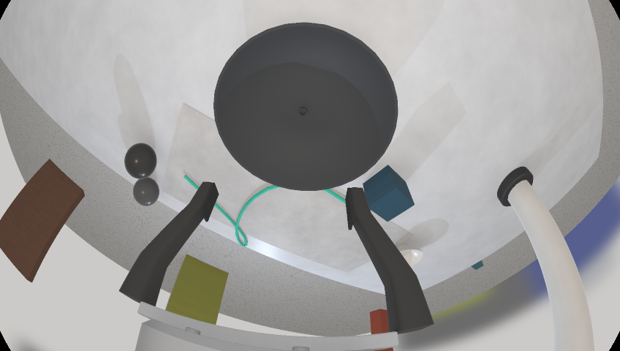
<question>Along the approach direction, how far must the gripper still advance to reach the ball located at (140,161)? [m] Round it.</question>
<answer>Approx. 0.11 meters</answer>
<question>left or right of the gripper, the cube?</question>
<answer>Right</answer>
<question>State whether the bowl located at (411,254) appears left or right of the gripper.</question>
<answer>Right</answer>
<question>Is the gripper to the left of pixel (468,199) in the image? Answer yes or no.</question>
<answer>Yes</answer>
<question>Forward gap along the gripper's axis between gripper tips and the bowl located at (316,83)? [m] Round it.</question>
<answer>Approx. 0.14 meters</answer>
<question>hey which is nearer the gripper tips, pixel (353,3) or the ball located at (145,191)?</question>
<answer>Pixel (353,3)</answer>
